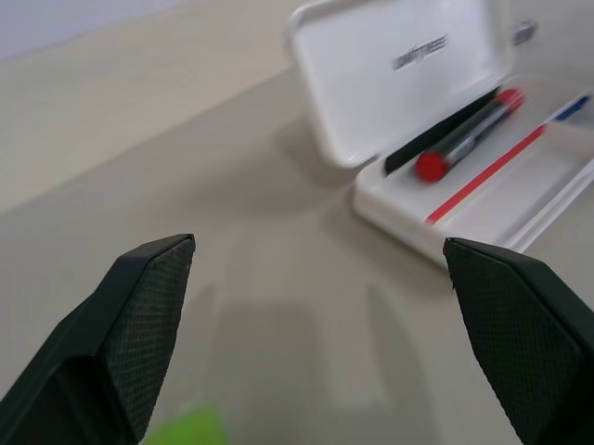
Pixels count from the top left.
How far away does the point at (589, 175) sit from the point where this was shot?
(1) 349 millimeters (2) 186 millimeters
2
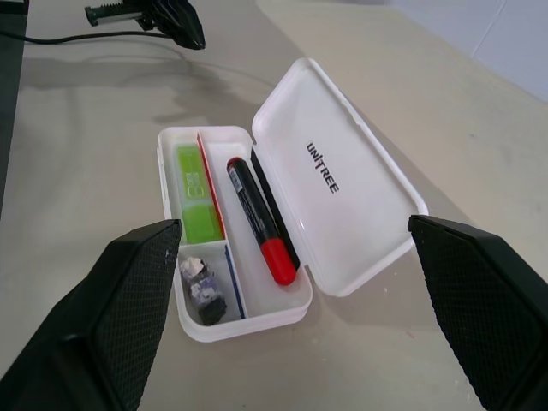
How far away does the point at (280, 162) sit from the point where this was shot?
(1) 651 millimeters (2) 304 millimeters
2
